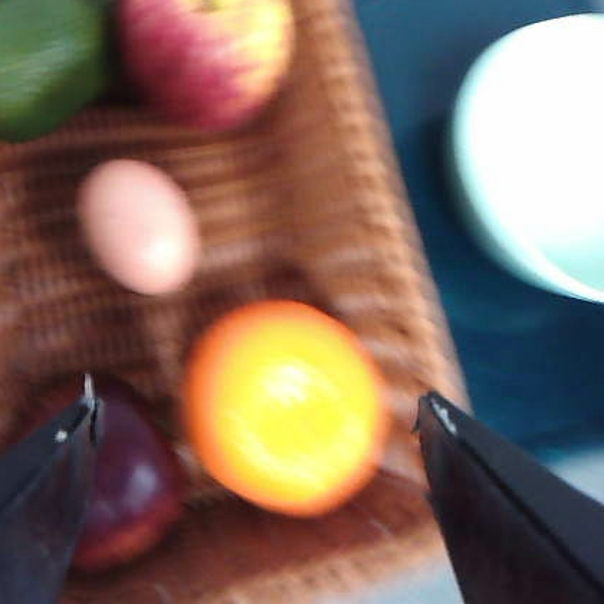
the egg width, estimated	4.5 cm
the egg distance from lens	26.5 cm
